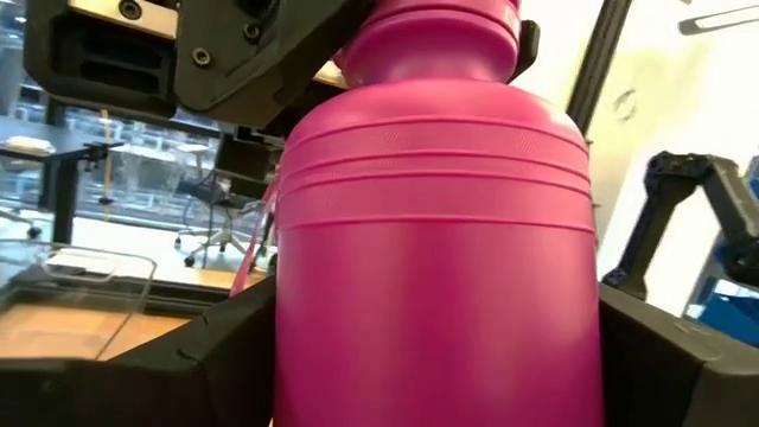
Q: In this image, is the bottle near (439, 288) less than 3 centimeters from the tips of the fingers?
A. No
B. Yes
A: A
